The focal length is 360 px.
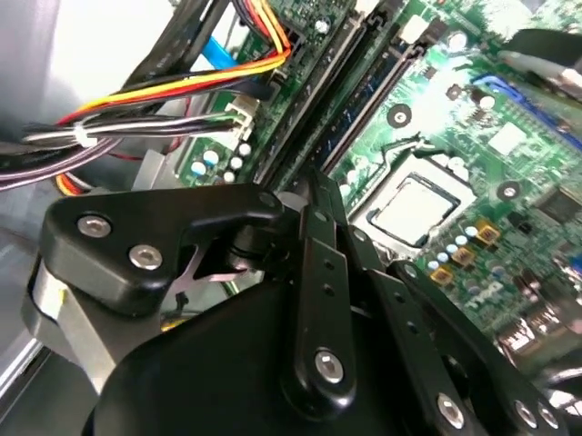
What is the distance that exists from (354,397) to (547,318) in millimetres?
228

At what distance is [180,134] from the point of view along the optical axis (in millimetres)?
138

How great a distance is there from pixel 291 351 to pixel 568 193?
0.196 meters

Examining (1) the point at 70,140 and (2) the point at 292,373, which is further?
(1) the point at 70,140

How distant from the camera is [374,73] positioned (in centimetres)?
15.9

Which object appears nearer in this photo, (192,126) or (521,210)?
(192,126)

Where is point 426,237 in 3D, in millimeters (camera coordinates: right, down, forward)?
(78, 13, 204)

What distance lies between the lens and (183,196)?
0.326 feet

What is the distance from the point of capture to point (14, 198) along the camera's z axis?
0.161 meters

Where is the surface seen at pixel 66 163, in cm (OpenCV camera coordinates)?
(-8.6, -2.0, 13.8)

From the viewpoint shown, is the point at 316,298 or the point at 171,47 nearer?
the point at 316,298

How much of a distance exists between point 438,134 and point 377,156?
31 millimetres

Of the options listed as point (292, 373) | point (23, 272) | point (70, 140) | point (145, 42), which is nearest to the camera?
point (292, 373)

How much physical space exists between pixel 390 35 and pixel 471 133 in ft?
0.209

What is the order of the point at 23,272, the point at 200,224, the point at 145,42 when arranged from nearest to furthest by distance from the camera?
1. the point at 200,224
2. the point at 23,272
3. the point at 145,42

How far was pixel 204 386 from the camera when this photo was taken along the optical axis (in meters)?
0.059

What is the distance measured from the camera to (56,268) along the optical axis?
7.2 cm

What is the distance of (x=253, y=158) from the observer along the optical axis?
7.14 inches

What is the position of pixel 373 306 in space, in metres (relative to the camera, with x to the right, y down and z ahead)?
(0.022, 0.024, 0.095)

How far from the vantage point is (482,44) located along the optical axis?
0.507 ft

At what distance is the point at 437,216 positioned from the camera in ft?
0.645

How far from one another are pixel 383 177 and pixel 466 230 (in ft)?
0.189

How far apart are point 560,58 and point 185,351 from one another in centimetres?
12.5
